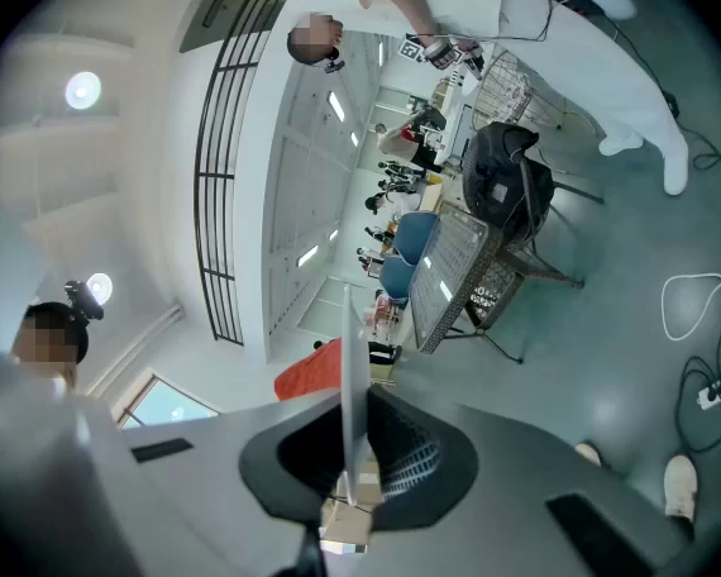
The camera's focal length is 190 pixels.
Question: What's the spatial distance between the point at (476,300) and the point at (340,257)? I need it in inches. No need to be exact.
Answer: Around 277 inches, point to point.

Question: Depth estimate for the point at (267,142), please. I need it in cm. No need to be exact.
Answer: Maybe 176 centimetres.

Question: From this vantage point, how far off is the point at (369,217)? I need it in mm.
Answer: I'd estimate 6930 millimetres.

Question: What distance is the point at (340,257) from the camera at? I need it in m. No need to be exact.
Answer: Close to 7.74 metres.

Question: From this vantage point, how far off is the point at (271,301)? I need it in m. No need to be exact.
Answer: It's 3.82 metres away.

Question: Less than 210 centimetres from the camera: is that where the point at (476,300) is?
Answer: Yes

